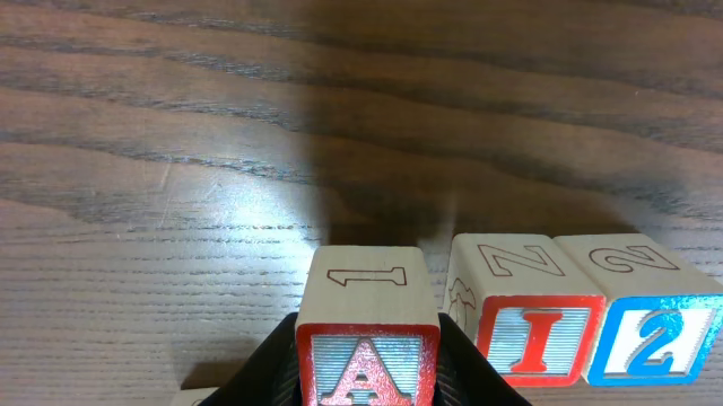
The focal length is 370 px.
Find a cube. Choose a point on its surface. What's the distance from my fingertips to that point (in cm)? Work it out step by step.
Where the fingertips would meet: at (360, 333), depth ≈ 9.5 cm
Cube: at (367, 321), depth ≈ 7.4 cm
Ahead = object depth - fingertip depth = 7.4 - 9.5 = -2.1 cm
Right of the fingertips ≈ 0.2 cm
Down from the fingertips ≈ -1.0 cm
Total distance = sqrt(ahead^2 + right^2 + down^2) = sqrt((-2.1)^2 + 0.2^2 + (-1.0)^2) = 2.3 cm
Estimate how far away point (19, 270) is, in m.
0.114
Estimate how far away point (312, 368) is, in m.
0.078
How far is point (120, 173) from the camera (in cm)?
10.2
